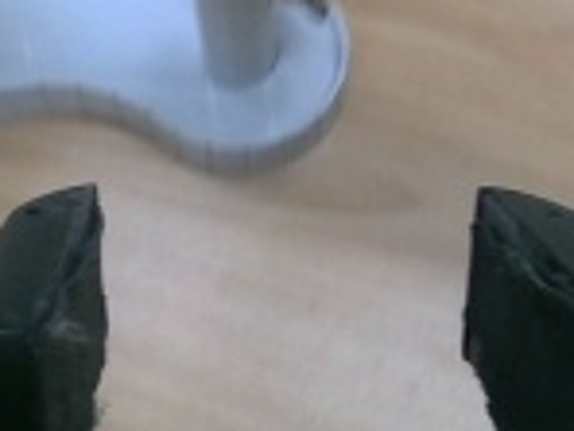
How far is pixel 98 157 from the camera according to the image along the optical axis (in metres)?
0.23

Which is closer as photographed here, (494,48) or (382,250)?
(382,250)

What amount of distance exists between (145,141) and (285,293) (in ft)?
0.19

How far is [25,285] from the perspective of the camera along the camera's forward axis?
77mm

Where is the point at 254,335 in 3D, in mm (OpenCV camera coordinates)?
(-9, 30, 212)

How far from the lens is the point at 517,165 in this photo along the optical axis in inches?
8.98

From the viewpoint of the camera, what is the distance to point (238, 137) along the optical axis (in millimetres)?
216

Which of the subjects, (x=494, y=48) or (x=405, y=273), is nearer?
(x=405, y=273)

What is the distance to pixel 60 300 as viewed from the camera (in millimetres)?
78

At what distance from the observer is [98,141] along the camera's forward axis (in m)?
0.23

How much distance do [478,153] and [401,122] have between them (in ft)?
0.07

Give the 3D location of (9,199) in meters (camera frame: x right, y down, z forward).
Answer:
(-0.076, -0.004, 0.225)

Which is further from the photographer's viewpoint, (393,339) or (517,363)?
(393,339)

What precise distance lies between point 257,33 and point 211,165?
0.129 feet

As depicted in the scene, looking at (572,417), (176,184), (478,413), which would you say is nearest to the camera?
(572,417)

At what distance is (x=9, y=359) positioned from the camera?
0.228 ft

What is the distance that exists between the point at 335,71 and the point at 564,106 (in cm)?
6.4

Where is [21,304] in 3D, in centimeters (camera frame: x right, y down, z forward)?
(-2.4, 0.8, 7.4)

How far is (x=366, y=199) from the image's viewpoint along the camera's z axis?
0.23 meters

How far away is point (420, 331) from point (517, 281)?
12.4cm

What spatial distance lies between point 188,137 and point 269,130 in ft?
0.07

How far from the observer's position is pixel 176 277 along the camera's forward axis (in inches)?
8.55

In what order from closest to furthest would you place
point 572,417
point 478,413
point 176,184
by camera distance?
point 572,417 → point 478,413 → point 176,184
